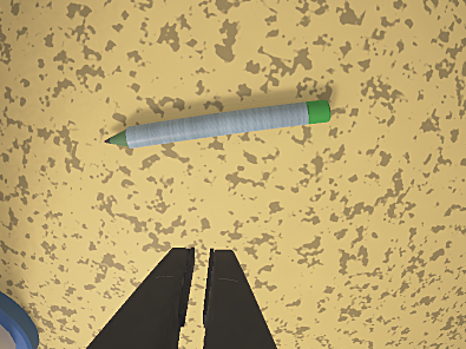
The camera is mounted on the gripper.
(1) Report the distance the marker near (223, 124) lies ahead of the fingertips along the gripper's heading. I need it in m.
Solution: 0.099 metres
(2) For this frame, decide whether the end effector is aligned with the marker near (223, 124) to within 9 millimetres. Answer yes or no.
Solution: No
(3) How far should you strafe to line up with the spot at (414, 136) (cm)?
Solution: 13.0 centimetres right
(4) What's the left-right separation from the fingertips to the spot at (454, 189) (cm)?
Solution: 17.2 centimetres right
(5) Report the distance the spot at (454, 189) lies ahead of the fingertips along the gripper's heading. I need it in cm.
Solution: 11.3 centimetres
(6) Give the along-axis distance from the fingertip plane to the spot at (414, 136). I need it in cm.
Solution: 11.4 centimetres
